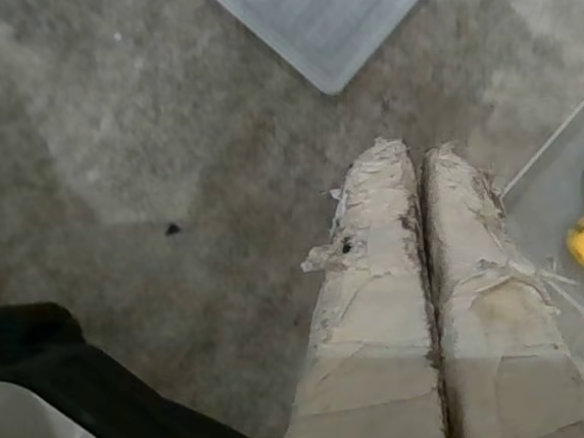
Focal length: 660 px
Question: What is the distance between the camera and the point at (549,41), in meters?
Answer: Approx. 0.534 m

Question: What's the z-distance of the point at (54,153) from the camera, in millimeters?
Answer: Approx. 620 mm

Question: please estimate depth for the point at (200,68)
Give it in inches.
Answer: Approx. 23.2 in

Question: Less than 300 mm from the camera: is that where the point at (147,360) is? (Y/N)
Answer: N

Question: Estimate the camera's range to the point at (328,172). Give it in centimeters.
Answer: Approx. 57.5 cm

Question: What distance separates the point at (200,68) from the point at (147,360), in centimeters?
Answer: Approx. 26.9 cm

